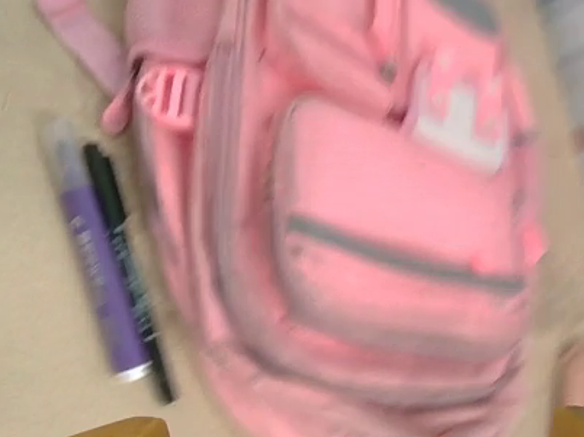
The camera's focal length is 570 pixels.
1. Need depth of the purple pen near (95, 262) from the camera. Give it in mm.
The purple pen near (95, 262) sits about 290 mm away.
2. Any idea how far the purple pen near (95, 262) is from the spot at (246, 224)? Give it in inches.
3.0 in or so.
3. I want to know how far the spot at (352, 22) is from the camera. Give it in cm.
Looks like 38.4 cm.
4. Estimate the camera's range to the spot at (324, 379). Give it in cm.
That's 31.2 cm.
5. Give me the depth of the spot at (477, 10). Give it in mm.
The depth is 464 mm.
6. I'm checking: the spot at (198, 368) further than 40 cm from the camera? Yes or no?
no
